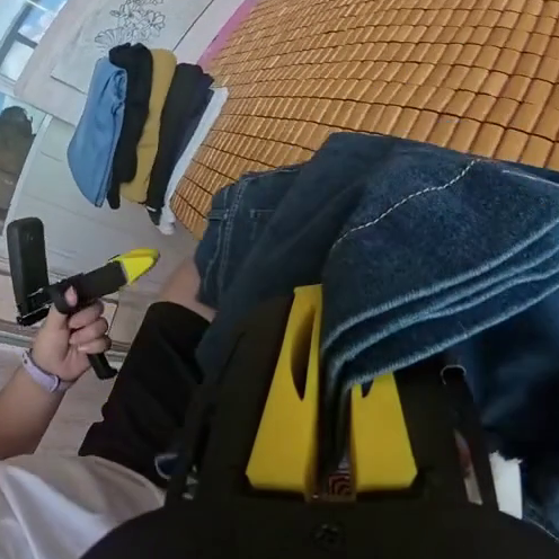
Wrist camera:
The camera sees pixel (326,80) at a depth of 41.6 centimeters.
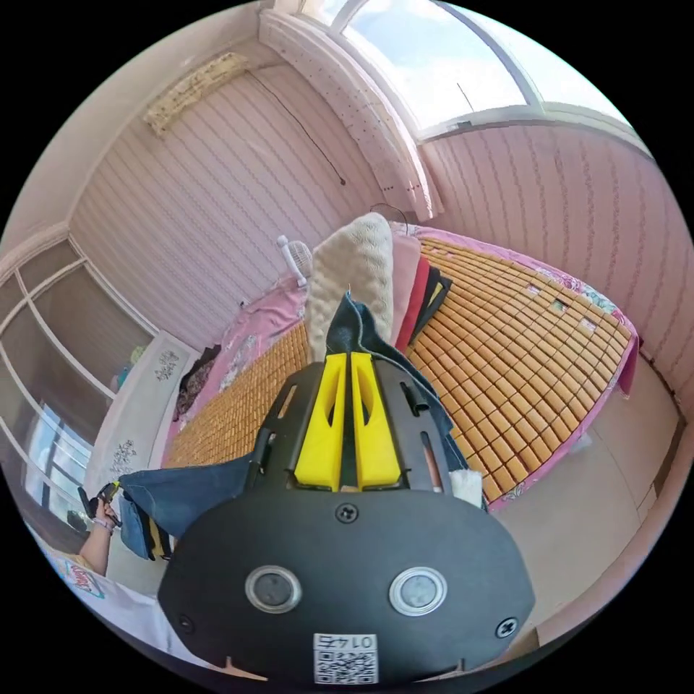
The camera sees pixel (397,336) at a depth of 36.6 centimeters.
